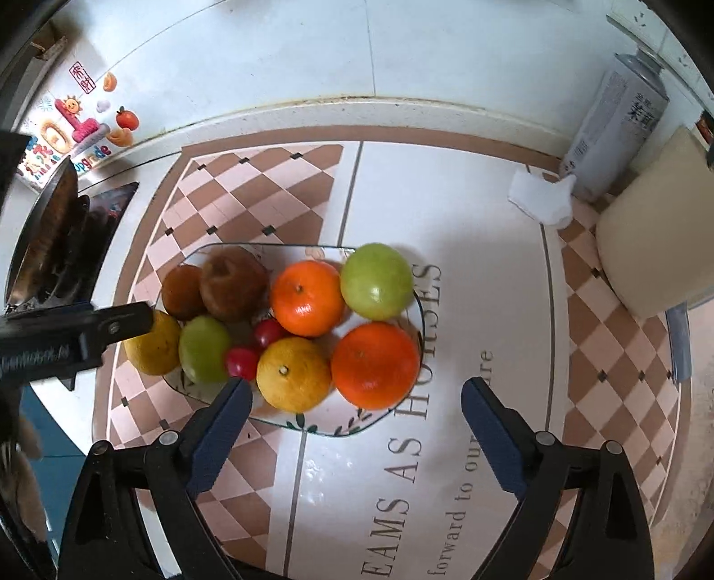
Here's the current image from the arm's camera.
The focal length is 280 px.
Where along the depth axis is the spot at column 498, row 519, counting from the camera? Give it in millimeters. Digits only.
168

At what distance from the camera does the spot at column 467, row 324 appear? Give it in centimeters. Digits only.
23.8

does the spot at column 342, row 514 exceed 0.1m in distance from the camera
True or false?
true

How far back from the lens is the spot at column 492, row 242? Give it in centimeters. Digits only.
26.4

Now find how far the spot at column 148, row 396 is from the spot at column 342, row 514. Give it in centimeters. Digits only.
25.3

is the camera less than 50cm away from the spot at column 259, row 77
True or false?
true

